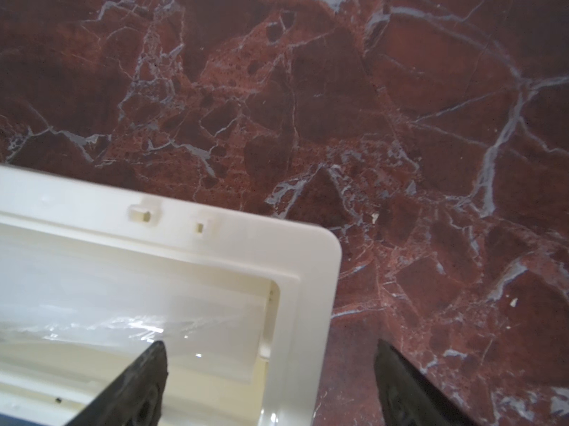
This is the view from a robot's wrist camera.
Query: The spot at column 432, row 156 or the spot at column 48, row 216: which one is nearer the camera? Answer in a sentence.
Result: Between the spot at column 48, row 216 and the spot at column 432, row 156, the nearer to the camera turns out to be the spot at column 48, row 216.
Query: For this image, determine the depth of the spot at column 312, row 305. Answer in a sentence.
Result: From the viewpoint of this photo, the spot at column 312, row 305 is 0.086 metres away.
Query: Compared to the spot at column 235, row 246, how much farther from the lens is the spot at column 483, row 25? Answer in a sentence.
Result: The extra depth of the spot at column 483, row 25 over the spot at column 235, row 246 is 0.077 metres.
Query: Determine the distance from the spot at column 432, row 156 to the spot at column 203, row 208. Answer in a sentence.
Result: The distance of the spot at column 432, row 156 from the spot at column 203, row 208 is about 0.152 metres.
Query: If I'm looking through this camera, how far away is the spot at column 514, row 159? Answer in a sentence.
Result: In this image, the depth of the spot at column 514, row 159 is roughly 0.165 metres.
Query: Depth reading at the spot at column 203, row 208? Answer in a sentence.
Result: From the lens, the spot at column 203, row 208 is about 0.086 metres away.
